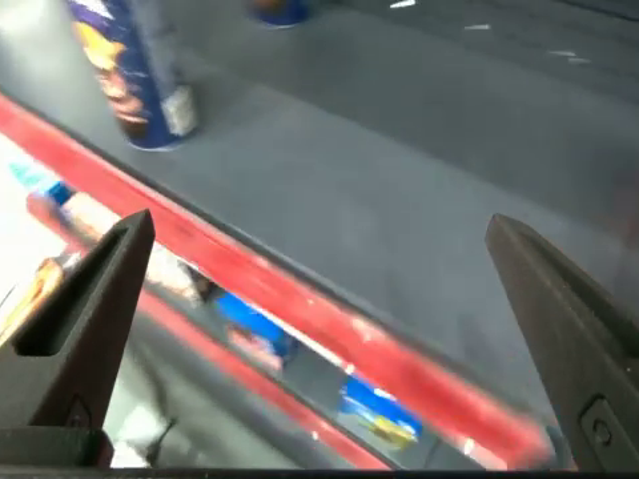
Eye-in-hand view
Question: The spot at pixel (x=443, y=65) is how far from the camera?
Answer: Around 15.7 in.

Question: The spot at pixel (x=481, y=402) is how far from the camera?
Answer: Around 10.2 in.

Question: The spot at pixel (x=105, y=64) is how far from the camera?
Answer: Around 11.2 in.

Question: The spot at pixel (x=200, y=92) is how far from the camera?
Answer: Around 15.2 in.

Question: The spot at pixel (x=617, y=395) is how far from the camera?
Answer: Around 3.1 in.

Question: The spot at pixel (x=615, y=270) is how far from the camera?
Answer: Around 11.6 in.

